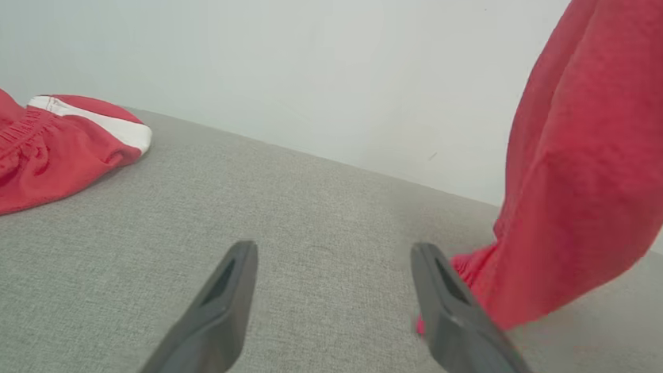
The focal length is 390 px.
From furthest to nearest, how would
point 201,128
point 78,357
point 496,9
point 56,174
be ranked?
point 496,9, point 201,128, point 56,174, point 78,357

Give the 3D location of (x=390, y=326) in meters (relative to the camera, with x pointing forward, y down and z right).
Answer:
(0.258, 0.097, 0.041)

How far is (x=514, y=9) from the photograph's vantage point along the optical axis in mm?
643

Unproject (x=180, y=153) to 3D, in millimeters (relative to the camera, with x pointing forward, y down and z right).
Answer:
(403, -34, -158)

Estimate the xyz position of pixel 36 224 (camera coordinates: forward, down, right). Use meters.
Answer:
(0.255, 0.026, -0.205)

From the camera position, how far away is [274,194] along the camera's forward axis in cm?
37.1

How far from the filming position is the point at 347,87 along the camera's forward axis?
68.1cm

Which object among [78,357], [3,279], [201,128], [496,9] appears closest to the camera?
[78,357]

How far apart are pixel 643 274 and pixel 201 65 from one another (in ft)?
2.32

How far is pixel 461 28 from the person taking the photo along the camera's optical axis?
0.65m

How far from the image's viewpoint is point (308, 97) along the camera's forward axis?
68.6cm

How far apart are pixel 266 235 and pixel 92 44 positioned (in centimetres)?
55.0

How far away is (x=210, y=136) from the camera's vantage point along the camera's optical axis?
1.562 feet

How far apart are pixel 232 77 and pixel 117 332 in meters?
0.54

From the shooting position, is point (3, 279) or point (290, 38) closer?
point (3, 279)

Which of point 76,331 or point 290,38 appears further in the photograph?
point 290,38

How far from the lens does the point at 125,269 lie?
0.24 m

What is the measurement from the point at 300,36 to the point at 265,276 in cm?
48.8

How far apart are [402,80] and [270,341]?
0.55 metres

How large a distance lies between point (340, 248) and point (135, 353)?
0.569 feet

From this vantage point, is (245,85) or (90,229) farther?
(245,85)

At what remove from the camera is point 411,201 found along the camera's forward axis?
45.1cm

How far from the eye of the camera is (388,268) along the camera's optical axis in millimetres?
313
